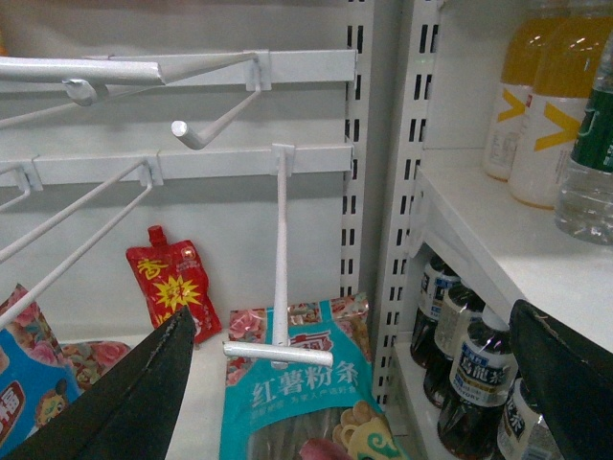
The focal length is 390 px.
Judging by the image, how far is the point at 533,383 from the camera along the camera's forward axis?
91mm

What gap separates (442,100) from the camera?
0.446 meters

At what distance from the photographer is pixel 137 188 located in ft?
1.471

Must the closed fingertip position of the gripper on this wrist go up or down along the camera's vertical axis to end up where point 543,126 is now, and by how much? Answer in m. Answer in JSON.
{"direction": "up", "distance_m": 0.124}

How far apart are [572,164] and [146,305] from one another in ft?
1.714

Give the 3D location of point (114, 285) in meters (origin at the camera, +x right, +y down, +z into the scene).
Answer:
(-0.271, 0.059, 0.519)

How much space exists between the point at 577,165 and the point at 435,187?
142 mm

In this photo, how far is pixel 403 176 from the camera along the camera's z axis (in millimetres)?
495

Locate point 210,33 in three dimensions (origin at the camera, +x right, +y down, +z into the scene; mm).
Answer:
(-104, -209, 381)

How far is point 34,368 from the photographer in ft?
1.053

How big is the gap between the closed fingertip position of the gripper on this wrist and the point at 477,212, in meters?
0.310

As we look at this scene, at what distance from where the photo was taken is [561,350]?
8.1 centimetres

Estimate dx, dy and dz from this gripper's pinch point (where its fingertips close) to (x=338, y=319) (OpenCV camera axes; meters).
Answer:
(0.024, 0.086, 0.439)

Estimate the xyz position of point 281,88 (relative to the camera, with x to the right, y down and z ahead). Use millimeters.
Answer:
(-36, -166, 415)

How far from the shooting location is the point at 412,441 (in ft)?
1.706

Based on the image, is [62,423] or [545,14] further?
[545,14]

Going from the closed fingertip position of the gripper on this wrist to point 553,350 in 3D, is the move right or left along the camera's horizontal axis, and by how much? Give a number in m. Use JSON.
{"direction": "right", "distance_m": 0.043}

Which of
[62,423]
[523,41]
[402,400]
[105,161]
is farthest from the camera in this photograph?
[402,400]

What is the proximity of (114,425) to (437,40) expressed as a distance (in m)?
0.459

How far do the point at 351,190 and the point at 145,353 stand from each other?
0.442 metres

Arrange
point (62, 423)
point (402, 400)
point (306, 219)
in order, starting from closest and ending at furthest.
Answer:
point (62, 423), point (306, 219), point (402, 400)

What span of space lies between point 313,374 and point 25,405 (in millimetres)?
269

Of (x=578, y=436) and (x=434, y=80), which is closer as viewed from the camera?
(x=578, y=436)

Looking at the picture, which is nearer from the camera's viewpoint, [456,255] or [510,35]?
[456,255]

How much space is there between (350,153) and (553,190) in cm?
20.5

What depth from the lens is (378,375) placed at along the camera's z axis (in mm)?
689

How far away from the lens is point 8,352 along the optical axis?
0.296m
